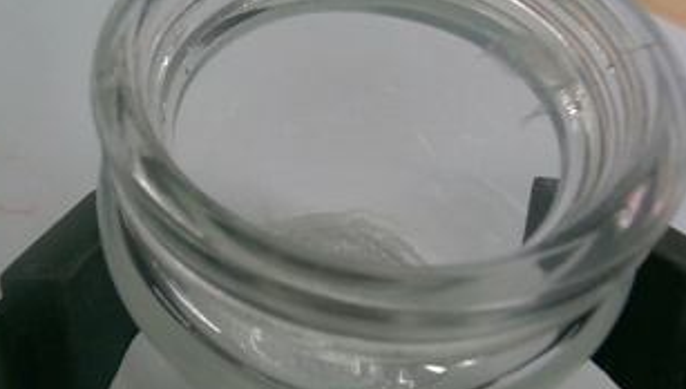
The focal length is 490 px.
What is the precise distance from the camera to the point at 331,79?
0.217 metres

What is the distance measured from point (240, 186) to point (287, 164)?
22 millimetres

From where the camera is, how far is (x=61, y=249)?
0.067m

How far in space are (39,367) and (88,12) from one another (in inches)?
8.25

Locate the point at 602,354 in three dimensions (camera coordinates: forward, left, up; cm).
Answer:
(8.7, -4.3, -2.7)

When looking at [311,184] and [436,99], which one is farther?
[436,99]

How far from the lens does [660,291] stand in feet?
0.246

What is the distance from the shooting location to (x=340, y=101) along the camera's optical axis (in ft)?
0.692

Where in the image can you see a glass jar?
(387, 164)

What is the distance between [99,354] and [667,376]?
0.083m

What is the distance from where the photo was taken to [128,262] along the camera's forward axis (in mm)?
74

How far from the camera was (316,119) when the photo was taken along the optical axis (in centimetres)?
20.4

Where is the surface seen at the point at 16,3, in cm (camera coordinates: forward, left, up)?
(22.1, 16.0, 9.4)

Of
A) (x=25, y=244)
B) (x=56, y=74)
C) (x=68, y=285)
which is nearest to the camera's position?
(x=68, y=285)

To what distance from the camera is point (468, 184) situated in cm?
19.7

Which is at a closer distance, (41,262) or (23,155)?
(41,262)

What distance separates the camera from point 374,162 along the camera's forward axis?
0.650 ft
